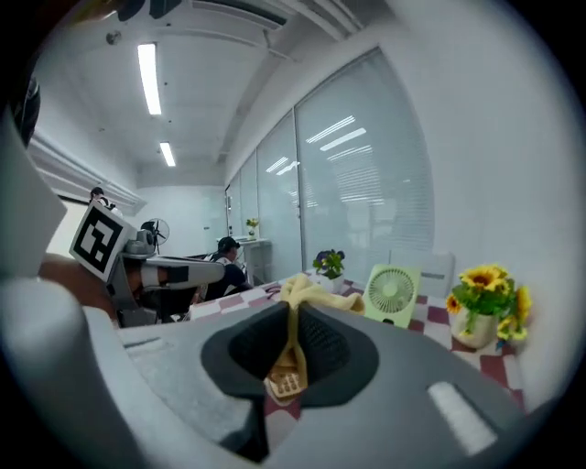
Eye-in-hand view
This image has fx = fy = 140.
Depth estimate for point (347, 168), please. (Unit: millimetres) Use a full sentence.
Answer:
From the lens, point (347, 168) is about 926 millimetres away.
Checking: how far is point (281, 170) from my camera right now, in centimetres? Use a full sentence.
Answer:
In this image, the depth of point (281, 170) is roughly 158.9 centimetres.
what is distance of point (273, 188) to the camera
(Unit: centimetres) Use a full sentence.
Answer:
In this image, the depth of point (273, 188) is roughly 177.6 centimetres.
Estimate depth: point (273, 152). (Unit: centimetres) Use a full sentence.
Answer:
The distance between the lens and point (273, 152) is 171.6 centimetres.
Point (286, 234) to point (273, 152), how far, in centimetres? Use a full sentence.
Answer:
The 3D distance between point (286, 234) and point (273, 152) comes to 114.6 centimetres.
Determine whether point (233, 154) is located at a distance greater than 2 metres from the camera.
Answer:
Yes.
